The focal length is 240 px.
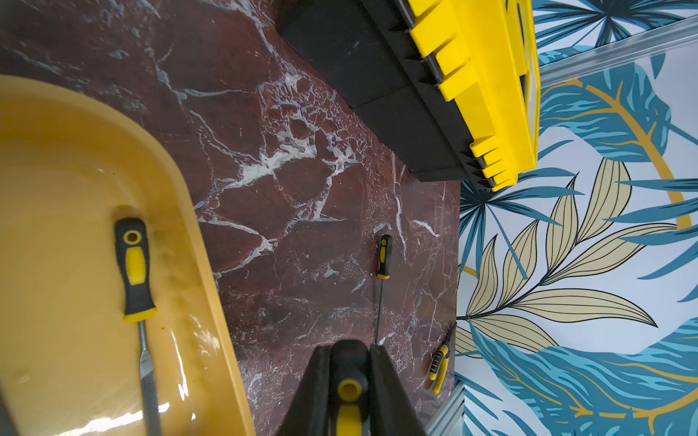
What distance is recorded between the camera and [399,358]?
419 millimetres

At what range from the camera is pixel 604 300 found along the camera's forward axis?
491 millimetres

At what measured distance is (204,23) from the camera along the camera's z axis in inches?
7.69

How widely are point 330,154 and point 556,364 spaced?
655 millimetres

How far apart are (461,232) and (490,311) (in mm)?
205

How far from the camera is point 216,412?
0.579 feet

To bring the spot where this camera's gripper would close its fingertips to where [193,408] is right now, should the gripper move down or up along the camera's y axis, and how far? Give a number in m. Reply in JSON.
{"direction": "down", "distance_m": 0.086}

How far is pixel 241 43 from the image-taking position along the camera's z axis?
0.22 meters

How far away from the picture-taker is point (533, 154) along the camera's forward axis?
12.36 inches

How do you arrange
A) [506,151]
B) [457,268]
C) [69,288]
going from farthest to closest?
[457,268] → [506,151] → [69,288]

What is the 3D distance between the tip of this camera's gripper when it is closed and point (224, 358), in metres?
0.09

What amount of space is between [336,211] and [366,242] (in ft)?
0.24

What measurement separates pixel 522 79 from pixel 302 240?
0.31 meters

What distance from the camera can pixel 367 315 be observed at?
354mm

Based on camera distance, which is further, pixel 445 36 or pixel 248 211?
pixel 248 211

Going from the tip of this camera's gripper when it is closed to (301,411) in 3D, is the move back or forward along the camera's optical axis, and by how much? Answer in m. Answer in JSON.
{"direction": "back", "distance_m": 0.032}

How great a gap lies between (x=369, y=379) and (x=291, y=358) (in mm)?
214

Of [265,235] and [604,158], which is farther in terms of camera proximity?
[604,158]

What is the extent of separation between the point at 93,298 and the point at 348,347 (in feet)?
0.55

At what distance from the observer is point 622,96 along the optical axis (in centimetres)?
49.6

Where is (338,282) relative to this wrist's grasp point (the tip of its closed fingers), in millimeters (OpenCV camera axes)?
(-12, 27, 214)

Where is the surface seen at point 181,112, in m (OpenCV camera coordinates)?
(-0.126, -0.074, 0.184)

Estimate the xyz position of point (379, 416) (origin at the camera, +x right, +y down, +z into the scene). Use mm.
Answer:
(8, 48, 62)

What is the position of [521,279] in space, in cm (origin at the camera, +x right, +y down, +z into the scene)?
(41.9, 14.0, 58.9)

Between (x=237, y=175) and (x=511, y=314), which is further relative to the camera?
(x=511, y=314)

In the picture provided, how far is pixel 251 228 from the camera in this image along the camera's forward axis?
225mm

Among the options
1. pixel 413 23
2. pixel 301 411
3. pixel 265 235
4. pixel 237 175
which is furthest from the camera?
pixel 265 235
